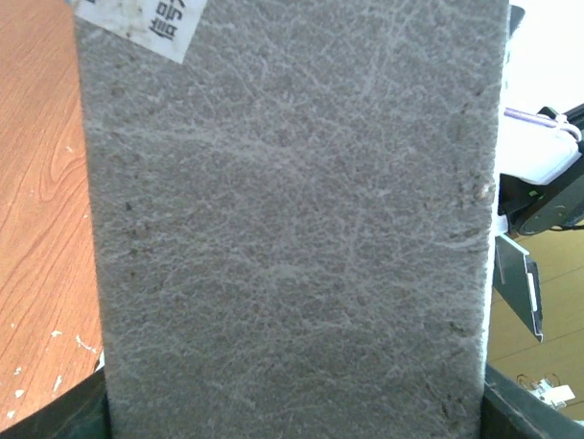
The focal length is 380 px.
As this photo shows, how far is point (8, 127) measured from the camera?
12.36 inches

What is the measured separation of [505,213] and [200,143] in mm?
444

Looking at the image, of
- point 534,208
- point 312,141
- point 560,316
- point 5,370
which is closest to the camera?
point 312,141

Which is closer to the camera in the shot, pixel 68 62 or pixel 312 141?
pixel 312 141

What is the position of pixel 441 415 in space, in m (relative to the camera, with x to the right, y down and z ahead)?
(0.026, 0.034, 0.065)

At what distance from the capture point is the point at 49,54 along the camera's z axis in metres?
0.402

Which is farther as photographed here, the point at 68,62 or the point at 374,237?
the point at 68,62

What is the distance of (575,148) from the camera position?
35.8 centimetres

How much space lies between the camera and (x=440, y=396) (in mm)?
65

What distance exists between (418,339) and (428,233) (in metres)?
0.018

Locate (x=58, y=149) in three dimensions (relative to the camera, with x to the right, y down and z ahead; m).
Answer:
(-0.219, -0.065, 0.349)

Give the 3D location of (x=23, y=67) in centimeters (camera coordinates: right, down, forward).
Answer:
(-26.0, -14.6, 36.1)

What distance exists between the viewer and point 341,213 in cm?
5.9

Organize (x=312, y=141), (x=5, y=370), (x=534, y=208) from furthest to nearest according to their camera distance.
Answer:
1. (x=534, y=208)
2. (x=5, y=370)
3. (x=312, y=141)

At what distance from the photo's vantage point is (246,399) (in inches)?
2.44

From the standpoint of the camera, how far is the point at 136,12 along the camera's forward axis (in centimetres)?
5.5

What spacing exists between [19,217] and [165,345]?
29.3cm

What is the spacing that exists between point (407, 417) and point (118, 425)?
0.051m

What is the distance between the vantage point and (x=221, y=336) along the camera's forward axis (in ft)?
0.196

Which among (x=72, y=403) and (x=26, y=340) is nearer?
(x=72, y=403)

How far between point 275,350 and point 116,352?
0.026m

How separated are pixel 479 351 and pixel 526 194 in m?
0.408

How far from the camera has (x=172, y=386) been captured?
0.061 meters
